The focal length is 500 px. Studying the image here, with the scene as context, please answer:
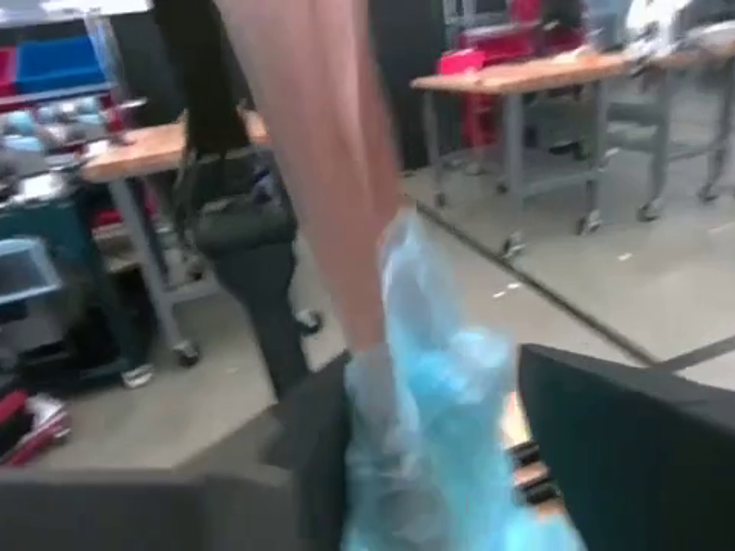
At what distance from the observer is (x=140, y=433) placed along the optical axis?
1.980 metres

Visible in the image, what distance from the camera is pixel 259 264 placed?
41.0cm

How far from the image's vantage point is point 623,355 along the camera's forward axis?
6.396 ft

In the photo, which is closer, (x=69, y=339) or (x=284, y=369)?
(x=284, y=369)

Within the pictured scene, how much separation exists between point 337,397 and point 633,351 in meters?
2.201

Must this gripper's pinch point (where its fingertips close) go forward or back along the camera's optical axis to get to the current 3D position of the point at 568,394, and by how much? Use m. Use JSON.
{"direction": "back", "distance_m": 0.029}

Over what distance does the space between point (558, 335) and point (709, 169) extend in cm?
217.3

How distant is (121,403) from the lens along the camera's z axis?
86.04 inches

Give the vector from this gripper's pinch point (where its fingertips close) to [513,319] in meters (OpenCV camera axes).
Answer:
(0.685, 0.190, 2.224)

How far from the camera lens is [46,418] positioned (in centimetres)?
197.7

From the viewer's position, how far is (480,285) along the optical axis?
267.9 centimetres

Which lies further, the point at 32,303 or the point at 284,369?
the point at 32,303

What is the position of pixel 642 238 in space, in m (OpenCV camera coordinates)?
(1.647, -0.225, 2.867)

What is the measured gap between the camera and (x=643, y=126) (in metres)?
3.171

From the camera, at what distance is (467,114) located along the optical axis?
4442mm

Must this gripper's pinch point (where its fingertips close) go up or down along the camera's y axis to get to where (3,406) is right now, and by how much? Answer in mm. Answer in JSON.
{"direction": "down", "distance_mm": 455}

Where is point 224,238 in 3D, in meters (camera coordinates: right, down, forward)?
(-0.113, -0.030, 0.400)

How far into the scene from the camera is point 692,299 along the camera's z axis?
7.297ft

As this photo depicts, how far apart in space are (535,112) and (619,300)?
194.0 centimetres

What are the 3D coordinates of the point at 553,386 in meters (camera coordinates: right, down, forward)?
(0.033, 0.019, 0.084)

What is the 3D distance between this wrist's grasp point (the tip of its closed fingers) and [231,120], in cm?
32.0

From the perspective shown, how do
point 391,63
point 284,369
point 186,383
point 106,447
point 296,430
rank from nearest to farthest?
point 296,430, point 284,369, point 106,447, point 186,383, point 391,63

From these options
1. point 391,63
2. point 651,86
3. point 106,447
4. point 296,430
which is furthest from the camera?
point 391,63

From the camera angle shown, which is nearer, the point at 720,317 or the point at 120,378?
the point at 720,317

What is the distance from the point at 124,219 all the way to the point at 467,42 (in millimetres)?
3113

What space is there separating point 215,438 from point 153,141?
4.301 ft

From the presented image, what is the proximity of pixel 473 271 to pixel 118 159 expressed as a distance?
185.4 centimetres
